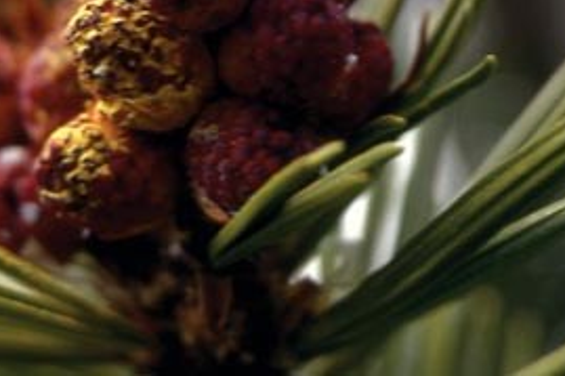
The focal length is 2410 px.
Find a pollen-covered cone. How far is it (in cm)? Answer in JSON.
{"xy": [139, 66], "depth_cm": 16.5}
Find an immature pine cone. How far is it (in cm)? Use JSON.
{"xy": [307, 55], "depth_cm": 16.5}
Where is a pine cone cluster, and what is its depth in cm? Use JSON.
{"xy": [171, 40], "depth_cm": 16.7}
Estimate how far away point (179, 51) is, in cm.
16.8
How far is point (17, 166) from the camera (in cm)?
18.6
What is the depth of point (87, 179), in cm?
16.9
